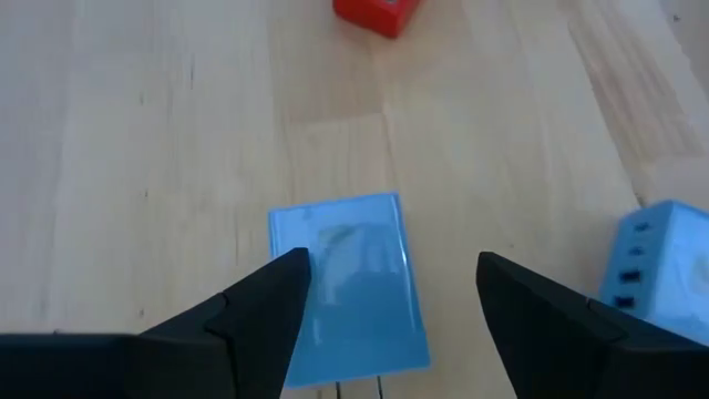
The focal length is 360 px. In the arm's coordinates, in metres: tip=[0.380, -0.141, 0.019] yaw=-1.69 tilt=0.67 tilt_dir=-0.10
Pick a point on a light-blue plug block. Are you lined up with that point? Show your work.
Light-blue plug block: pixel (659, 266)
Where the gripper would land if it went straight down: (390, 265)
Gap right in the picture: about 0.084 m
Gap up in the picture: about -0.001 m
Picture right, in the arm's axes = (cos(yaw), sin(yaw)) = (cos(-1.69), sin(-1.69)) = (-0.119, -0.993)
Picture up, in the arm's axes = (-sin(yaw), cos(yaw)) = (0.993, -0.119)
Move = gap right * picture right + gap up * picture up = 0.084 * (-0.119, -0.993) + (-0.001) * (0.993, -0.119) = (-0.011, -0.083) m
Target = tip + move = (0.380, -0.141) + (-0.011, -0.083) = (0.369, -0.224) m
Distance to move = sqrt((-0.011)^2 + (-0.083)^2) = 0.084 m
Lined up (within 0.02 m)? 0.084 >= 0.02, so no
